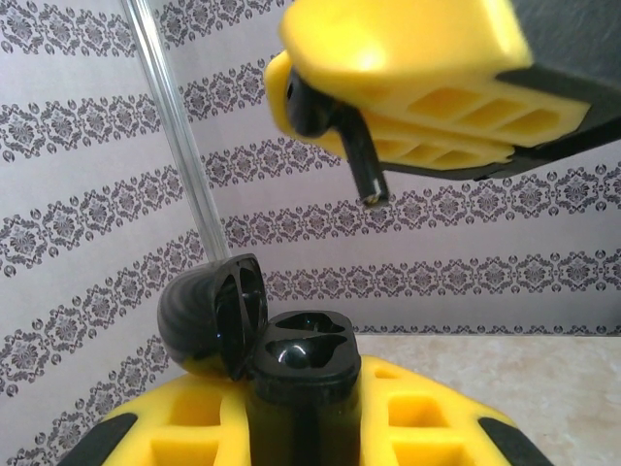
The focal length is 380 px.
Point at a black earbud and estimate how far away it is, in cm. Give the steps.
Location: (313, 112)
Opposite edges: (289, 80), (386, 184)
Apparent size = sqrt((386 - 289)^2 + (184 - 80)^2) = 142 px
Physical size: about 2.8 cm
Distance from the camera = focal length * physical size / apparent size = 380 * 2.8 / 142 = 7.5 cm
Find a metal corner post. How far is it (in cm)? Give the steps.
Location: (165, 89)
Opposite edges: (165, 131), (188, 123)
Apparent size = sqrt((188 - 165)^2 + (131 - 123)^2) = 24 px
Physical size: about 4.7 cm
Distance from the camera = focal length * physical size / apparent size = 380 * 4.7 / 24 = 74.4 cm
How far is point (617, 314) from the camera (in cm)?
59.4
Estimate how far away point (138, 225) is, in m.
0.661
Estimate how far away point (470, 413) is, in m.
0.070
